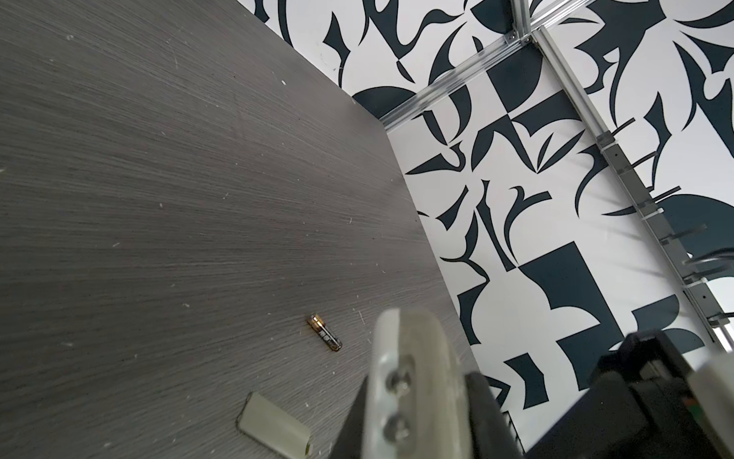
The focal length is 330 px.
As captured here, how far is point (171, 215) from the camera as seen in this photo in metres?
0.27

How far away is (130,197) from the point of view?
24.9 cm

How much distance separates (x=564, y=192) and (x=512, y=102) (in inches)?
9.55

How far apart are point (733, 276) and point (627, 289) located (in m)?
0.17

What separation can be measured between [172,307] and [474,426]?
22.3 cm

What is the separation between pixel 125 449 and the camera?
196 millimetres

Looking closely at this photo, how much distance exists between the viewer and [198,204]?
0.29 m

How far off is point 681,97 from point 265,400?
87.3 cm

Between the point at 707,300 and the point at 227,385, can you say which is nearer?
the point at 227,385

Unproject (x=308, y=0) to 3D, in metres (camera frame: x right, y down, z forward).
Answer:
(-0.093, -0.352, 0.545)

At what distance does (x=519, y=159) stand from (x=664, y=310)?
40.7 centimetres

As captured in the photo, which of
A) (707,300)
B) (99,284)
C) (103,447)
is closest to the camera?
(103,447)

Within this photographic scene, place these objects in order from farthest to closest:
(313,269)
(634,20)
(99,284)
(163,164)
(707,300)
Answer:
(634,20)
(707,300)
(313,269)
(163,164)
(99,284)

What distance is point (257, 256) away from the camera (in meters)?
0.32

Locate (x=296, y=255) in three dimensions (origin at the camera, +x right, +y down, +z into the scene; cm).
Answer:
(-6.8, 2.3, 36.3)

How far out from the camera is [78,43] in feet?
0.87

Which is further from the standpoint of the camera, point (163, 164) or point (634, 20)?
point (634, 20)

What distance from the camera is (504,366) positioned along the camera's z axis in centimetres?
72.8

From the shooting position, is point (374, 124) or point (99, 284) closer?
point (99, 284)

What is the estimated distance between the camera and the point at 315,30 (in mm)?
598

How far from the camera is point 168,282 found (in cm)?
24.6

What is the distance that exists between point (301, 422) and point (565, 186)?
67.7 centimetres

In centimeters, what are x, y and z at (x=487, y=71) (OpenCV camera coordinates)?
(31.2, -38.0, 79.1)
